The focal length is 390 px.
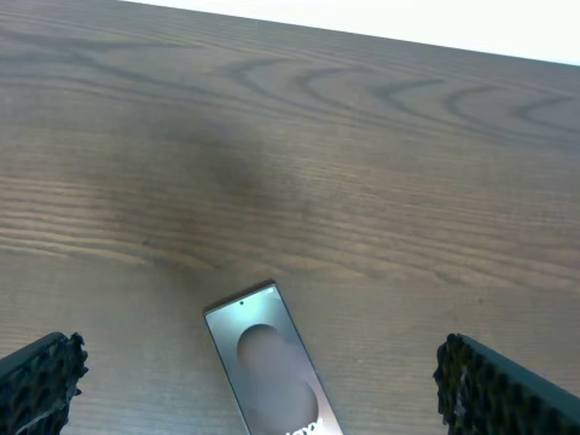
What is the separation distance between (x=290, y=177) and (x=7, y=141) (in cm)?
30.8

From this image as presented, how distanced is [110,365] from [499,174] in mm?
494

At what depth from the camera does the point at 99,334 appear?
344 millimetres

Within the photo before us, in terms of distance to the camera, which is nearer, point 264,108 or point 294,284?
point 294,284

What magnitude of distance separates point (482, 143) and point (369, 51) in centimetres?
19.6

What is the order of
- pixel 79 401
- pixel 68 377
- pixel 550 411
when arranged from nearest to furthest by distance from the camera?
pixel 550 411, pixel 68 377, pixel 79 401

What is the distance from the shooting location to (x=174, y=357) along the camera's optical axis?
13.81 inches

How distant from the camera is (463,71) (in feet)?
1.882

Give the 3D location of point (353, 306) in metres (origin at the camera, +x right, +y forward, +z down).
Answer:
(0.064, 0.406, 0.090)

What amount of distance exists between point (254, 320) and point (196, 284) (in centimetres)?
6.7

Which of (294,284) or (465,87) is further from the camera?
(465,87)

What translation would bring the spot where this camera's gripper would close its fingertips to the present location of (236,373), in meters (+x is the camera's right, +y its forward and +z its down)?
(-0.041, 0.255, 0.107)

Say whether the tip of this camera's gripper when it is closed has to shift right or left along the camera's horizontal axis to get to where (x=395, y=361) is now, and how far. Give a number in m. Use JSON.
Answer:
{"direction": "right", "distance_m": 0.111}

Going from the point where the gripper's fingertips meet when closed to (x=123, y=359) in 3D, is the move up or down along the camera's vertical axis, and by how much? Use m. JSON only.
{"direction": "down", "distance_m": 0.094}

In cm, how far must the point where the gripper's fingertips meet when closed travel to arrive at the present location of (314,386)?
29.1

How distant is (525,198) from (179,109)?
436mm

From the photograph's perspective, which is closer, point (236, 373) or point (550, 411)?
point (550, 411)

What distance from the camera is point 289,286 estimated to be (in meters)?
0.399

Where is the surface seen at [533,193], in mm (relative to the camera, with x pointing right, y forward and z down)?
(303, 512, -30)

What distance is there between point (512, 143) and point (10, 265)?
60.6 centimetres

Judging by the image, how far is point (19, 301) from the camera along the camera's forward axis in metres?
0.339

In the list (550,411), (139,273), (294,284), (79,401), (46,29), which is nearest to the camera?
(550,411)

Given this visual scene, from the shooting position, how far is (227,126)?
0.458m

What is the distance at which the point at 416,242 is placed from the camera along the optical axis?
45.0 centimetres

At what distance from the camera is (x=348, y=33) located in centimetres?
56.0

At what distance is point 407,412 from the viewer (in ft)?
1.234

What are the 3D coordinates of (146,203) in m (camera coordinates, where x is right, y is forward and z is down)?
(-0.150, 0.401, -0.015)
